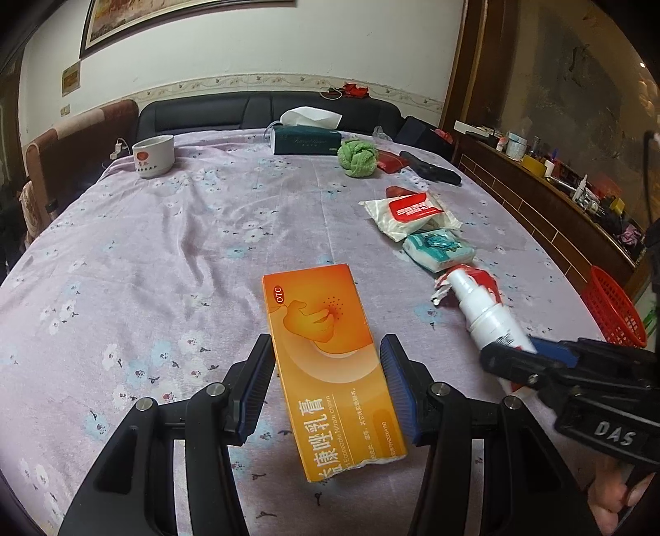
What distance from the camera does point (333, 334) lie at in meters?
0.112

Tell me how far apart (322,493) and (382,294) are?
0.538ft

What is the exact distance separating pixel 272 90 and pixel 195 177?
4.852 ft

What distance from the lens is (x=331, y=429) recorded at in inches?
3.39

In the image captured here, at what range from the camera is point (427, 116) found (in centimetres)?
150.7

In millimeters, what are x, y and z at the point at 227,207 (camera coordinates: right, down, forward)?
(-127, -85, 294)

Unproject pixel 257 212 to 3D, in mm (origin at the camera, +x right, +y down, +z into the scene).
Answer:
(-86, -75, 292)

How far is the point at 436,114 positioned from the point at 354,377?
203.3 cm

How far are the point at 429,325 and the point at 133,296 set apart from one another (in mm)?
254

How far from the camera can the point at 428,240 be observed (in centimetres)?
26.5

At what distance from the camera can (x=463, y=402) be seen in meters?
0.067

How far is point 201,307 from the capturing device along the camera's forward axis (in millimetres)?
177

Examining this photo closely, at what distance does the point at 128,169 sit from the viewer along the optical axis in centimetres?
36.6

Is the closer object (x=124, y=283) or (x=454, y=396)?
(x=454, y=396)

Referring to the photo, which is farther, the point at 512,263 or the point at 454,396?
the point at 512,263

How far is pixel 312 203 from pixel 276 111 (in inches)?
51.96

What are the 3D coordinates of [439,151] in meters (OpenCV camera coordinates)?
(0.633, -0.703, 1.230)

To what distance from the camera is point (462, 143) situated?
113.1 centimetres

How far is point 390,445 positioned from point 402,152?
648 millimetres

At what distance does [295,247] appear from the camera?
25.1cm

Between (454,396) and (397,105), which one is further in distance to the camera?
(397,105)

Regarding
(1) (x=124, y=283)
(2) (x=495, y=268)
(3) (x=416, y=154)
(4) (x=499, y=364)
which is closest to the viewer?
(4) (x=499, y=364)

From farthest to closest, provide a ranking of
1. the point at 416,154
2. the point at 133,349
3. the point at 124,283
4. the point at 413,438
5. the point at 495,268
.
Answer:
the point at 416,154, the point at 495,268, the point at 124,283, the point at 133,349, the point at 413,438
